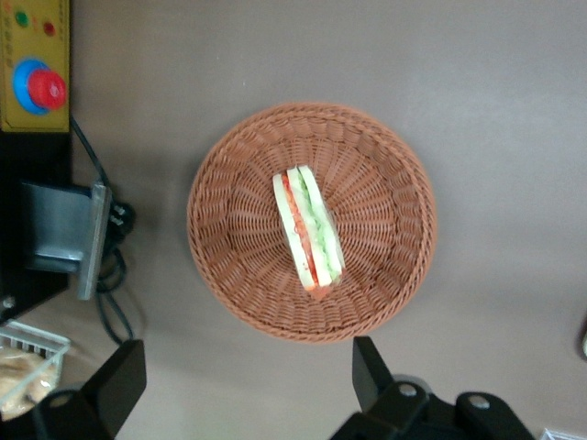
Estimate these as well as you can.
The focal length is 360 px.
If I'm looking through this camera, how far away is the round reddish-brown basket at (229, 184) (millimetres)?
453 millimetres

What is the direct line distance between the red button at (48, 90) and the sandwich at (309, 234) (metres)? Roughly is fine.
0.33 metres

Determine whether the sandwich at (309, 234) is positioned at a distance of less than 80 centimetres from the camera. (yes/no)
yes

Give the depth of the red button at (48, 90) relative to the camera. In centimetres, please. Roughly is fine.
39 centimetres

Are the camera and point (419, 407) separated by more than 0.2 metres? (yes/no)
no

